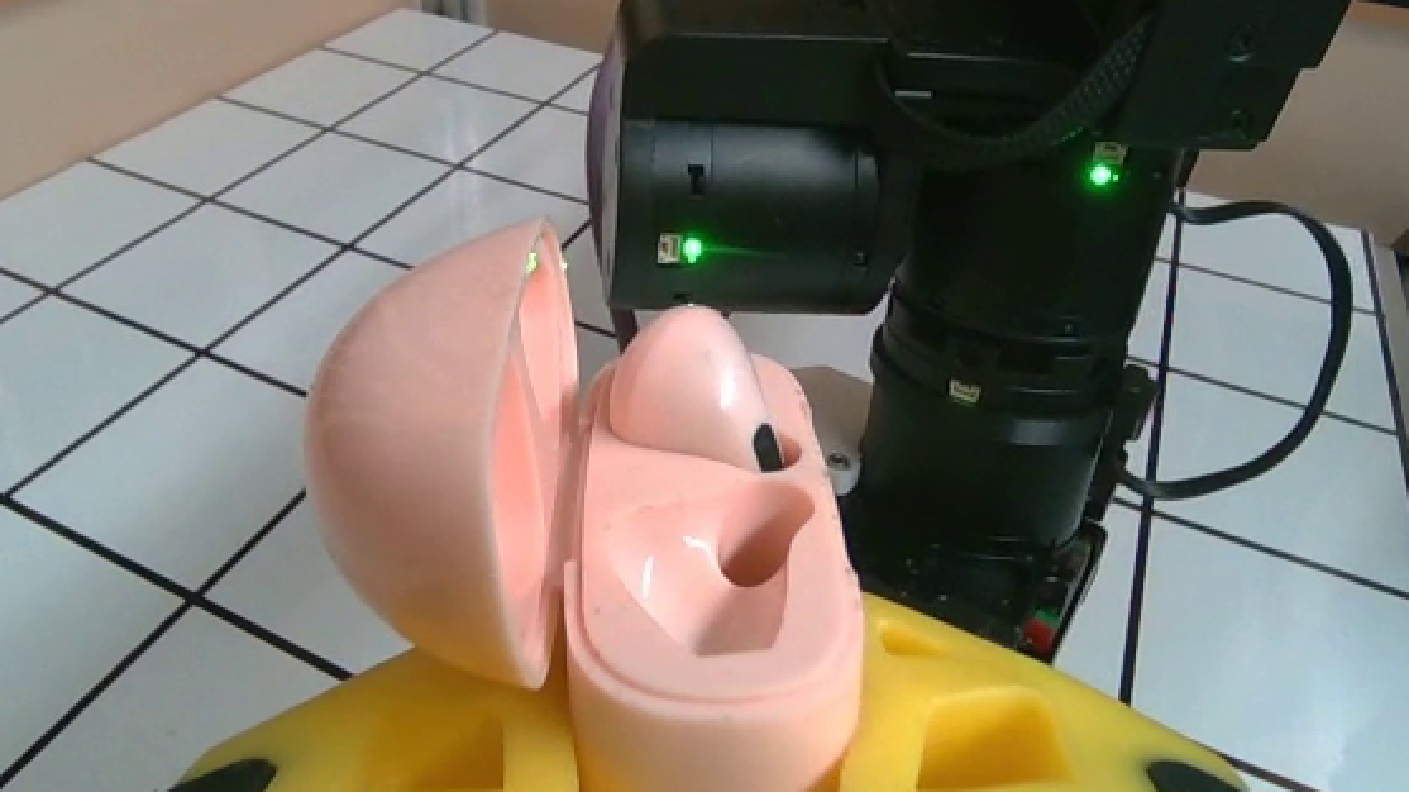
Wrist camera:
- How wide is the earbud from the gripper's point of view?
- roughly 12 millimeters
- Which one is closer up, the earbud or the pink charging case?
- The pink charging case, by the look of it.
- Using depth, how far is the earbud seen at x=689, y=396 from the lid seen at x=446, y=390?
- 24 millimeters
